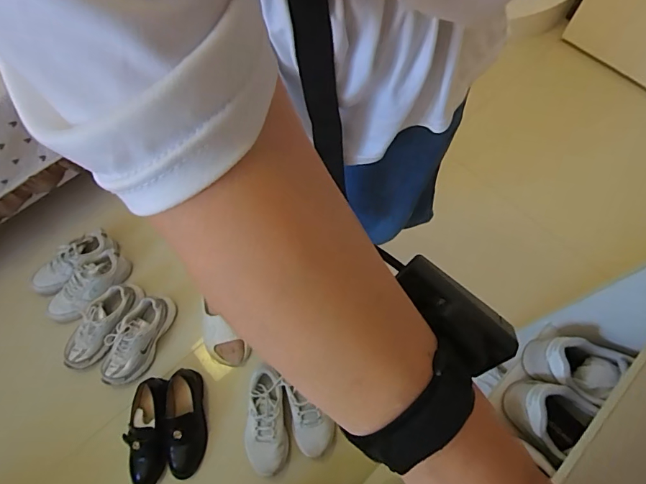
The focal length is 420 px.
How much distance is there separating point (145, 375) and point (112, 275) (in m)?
0.272

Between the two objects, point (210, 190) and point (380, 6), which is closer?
point (210, 190)

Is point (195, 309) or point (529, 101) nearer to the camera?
point (195, 309)

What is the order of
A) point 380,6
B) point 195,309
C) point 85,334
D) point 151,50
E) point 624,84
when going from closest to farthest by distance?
point 151,50 < point 380,6 < point 85,334 < point 195,309 < point 624,84

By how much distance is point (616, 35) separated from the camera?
4.135ft

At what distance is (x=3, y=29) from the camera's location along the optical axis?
111 mm

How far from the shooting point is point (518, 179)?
1.332 metres

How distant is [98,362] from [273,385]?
457 mm

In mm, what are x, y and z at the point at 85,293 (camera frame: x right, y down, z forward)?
(-602, 132, 1035)

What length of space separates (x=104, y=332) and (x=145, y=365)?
0.128 m

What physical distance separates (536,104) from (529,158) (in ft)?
0.576

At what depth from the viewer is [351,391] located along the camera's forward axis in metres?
0.168

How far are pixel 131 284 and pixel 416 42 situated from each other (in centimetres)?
95.3

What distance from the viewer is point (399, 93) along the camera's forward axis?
407 mm

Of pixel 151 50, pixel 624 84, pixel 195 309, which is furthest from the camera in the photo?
pixel 624 84

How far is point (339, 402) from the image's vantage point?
172 mm

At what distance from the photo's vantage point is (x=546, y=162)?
1.311 meters

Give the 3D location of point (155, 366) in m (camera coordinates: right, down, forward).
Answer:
(-0.421, 0.312, 1.026)

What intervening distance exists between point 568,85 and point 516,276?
61.4cm

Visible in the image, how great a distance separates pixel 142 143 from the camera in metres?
0.122

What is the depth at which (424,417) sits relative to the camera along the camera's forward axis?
0.175m

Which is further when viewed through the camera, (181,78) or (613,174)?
(613,174)

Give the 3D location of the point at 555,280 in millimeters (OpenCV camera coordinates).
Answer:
(640, 106, 1169)
